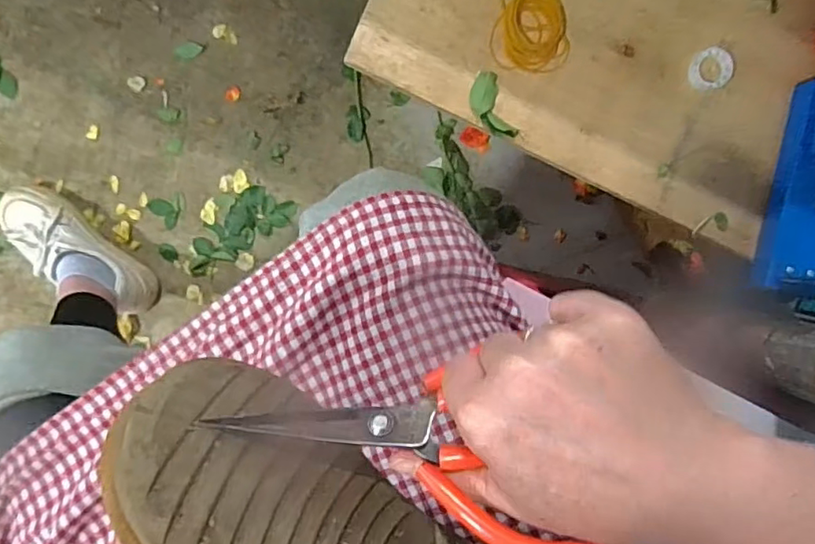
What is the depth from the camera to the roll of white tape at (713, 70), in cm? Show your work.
Opposite edges: (687, 68), (734, 68)
True span parallel to the image plane ≈ 4.6 cm
Apparent span = 734 - 687 = 47 px
Focal length ≈ 570 px
Distance from the camera = focal length * true span / apparent span = 570 * 4.6 / 47 = 55.8 cm
